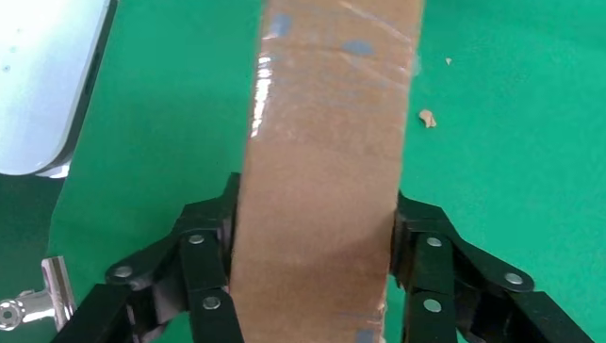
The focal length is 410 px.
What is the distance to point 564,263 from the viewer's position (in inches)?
15.50

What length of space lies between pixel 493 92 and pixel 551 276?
0.182 metres

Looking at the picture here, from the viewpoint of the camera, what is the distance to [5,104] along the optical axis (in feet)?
1.400

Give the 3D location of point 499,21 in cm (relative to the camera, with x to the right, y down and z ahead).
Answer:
(19.1, -14.6, 40.7)

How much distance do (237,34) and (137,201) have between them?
185 millimetres

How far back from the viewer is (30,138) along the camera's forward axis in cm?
42.5

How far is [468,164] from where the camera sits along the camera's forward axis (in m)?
0.399

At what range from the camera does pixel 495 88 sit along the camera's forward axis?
404 mm

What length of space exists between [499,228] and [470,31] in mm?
192

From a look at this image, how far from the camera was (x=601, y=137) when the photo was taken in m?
0.402

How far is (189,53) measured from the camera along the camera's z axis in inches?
15.60

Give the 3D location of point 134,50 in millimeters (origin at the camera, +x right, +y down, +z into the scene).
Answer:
(-167, -120, 400)

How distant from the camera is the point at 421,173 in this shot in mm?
397

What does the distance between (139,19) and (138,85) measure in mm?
67

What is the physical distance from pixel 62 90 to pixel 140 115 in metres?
0.110

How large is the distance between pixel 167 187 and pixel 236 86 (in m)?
0.115

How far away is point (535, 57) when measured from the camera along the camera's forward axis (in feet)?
1.331

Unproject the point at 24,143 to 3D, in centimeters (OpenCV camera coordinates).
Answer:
(-29.7, -3.0, 42.4)
